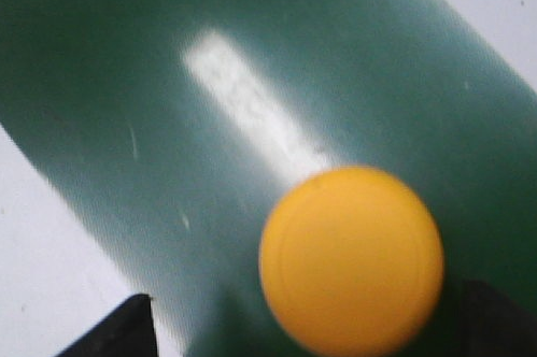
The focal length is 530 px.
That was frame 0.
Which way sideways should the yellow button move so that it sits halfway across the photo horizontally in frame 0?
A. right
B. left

B. left

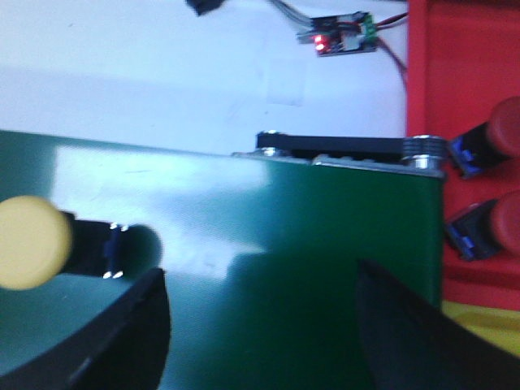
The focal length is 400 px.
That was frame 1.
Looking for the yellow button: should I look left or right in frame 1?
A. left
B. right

A. left

